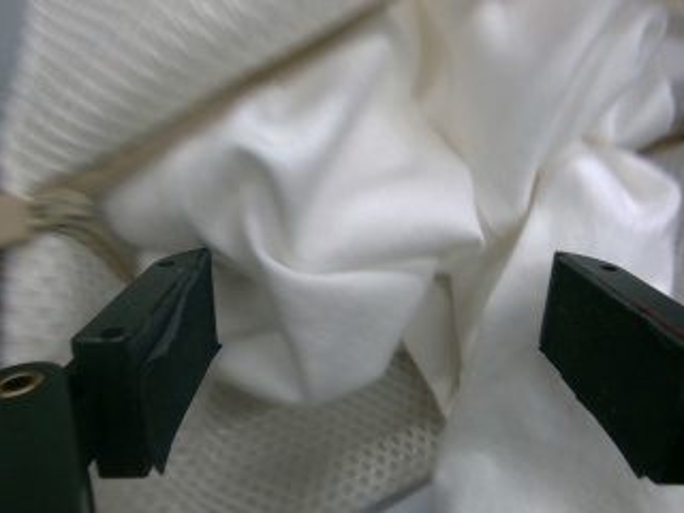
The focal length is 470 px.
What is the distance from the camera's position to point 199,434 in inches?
4.85

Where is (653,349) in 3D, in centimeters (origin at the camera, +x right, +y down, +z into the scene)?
(4.8, 1.4, 7.1)

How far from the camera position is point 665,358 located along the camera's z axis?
0.226 feet

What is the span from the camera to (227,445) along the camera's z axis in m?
0.128

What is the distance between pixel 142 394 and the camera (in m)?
0.067

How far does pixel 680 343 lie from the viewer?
0.067 meters

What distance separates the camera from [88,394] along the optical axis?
0.212 ft

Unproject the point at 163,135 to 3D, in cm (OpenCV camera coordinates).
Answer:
(-4.5, -3.0, 11.6)

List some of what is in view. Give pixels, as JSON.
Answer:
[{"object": "bunched white garment", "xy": [330, 257]}]

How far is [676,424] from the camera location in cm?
6.6

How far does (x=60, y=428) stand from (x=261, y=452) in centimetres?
8.3

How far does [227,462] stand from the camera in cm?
12.6
